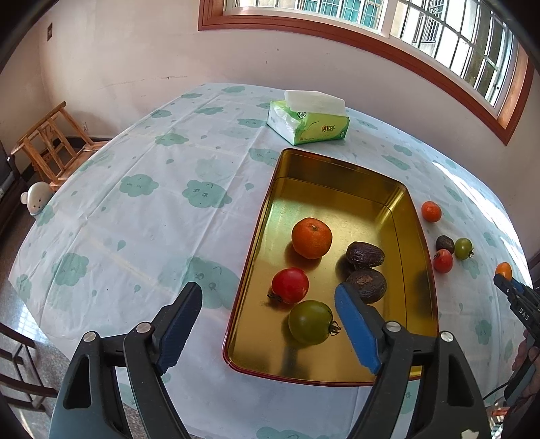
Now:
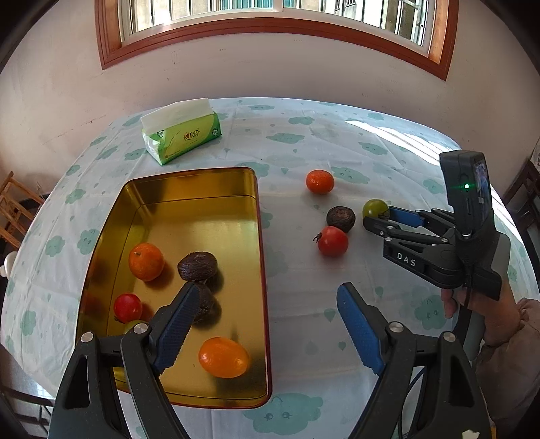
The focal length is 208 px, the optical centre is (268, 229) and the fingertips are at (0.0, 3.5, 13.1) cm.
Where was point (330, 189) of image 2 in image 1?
[437, 220]
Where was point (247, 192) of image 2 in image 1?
[385, 202]
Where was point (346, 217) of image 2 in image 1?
[451, 246]
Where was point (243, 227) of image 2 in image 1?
[374, 230]
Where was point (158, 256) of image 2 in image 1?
[330, 236]
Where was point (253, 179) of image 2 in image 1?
[403, 194]
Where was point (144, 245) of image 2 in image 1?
[317, 221]
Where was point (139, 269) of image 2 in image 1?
[315, 244]
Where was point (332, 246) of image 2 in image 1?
[446, 266]
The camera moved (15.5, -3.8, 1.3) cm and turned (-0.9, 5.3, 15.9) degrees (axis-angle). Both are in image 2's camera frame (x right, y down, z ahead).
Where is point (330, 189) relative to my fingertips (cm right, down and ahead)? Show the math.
Match in image 1: (437, 220)
Lens distortion: too large to triangulate
Depth by eye ≈ 26.9 cm
Right of the camera ≈ 8.3 cm
Down from the camera ≈ -5.4 cm
Offset = (right, down, depth) − fingertips = (8.3, -5.4, 26.9) − (0.0, 3.5, 13.1) = (8.3, -8.9, 13.8) cm
Would the fingertips close on that exact spot? no
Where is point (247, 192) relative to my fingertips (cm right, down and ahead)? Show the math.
Match in image 1: (385, 202)
Lens distortion: too large to triangulate
Depth by eye ≈ 26.7 cm
Right of the camera = (x − centre x) × depth / focal length = (247 − 268) × 26.7 / 208 = -2.7 cm
Down from the camera = (y − centre y) × depth / focal length = (192 − 229) × 26.7 / 208 = -4.7 cm
Offset = (right, down, depth) − fingertips = (-2.7, -4.7, 26.7) − (0.0, 3.5, 13.1) = (-2.7, -8.2, 13.6) cm
Would the fingertips close on that exact spot? no
